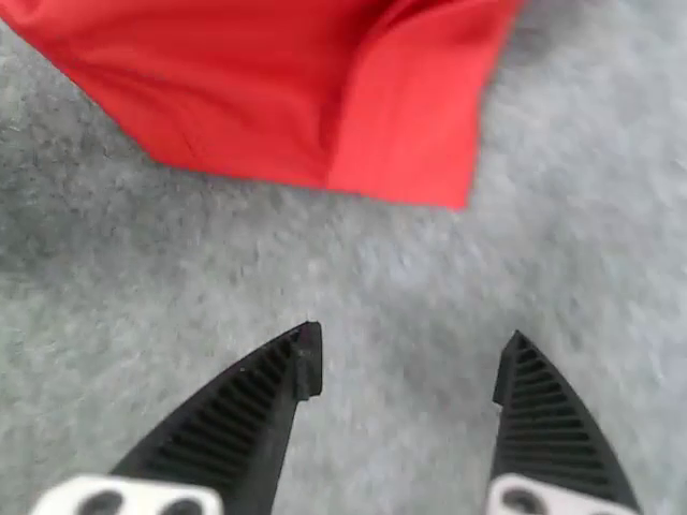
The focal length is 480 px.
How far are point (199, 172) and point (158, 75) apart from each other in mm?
39

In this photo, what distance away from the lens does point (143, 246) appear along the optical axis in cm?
18.7

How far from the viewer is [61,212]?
180 millimetres

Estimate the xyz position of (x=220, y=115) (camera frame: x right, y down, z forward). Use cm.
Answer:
(-4.8, -5.0, 17.1)

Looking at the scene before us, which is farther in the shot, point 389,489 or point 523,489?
point 389,489

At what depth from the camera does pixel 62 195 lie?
0.588ft

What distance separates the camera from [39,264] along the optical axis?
0.181 m

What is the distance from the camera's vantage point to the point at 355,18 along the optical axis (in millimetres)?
171

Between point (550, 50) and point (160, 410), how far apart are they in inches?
8.36

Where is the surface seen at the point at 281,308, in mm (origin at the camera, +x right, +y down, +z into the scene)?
(-31, 21, 199)

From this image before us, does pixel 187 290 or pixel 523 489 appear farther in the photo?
pixel 187 290

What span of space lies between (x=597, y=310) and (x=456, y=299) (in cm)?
6.4

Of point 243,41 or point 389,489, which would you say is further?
point 389,489

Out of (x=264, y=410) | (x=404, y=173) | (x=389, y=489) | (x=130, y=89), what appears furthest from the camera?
(x=389, y=489)

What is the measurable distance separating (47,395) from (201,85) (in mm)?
133

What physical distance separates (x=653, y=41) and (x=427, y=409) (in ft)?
0.588

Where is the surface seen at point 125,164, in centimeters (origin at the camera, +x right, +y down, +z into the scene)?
(-8.6, -3.5, 18.1)

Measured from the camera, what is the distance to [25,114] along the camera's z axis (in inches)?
6.81

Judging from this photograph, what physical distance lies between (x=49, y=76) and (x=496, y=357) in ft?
0.675

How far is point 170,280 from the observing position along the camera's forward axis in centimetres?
19.0

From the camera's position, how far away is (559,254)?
20.7 cm

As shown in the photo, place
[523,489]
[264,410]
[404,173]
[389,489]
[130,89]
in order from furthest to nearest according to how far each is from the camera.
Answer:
[389,489]
[404,173]
[130,89]
[264,410]
[523,489]

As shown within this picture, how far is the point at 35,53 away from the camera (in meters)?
0.171
